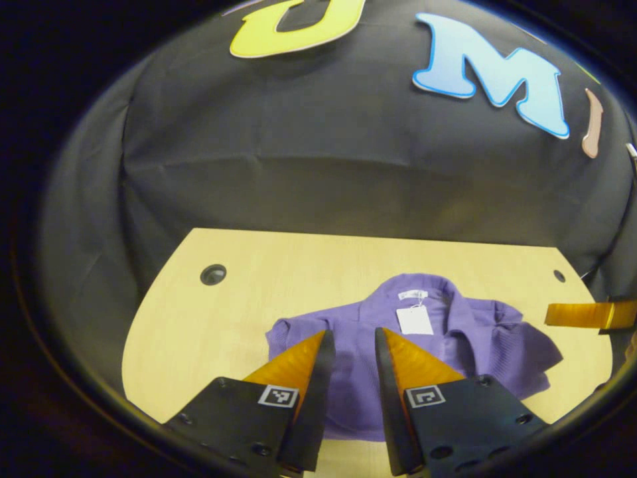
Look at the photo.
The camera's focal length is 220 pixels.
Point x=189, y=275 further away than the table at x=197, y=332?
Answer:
Yes
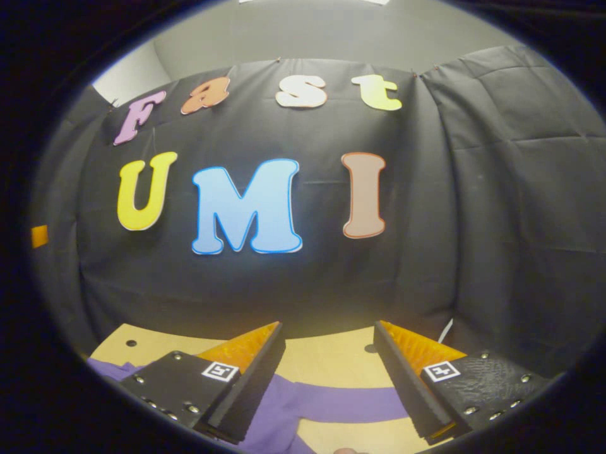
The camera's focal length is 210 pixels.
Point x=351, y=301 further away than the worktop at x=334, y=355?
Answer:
Yes
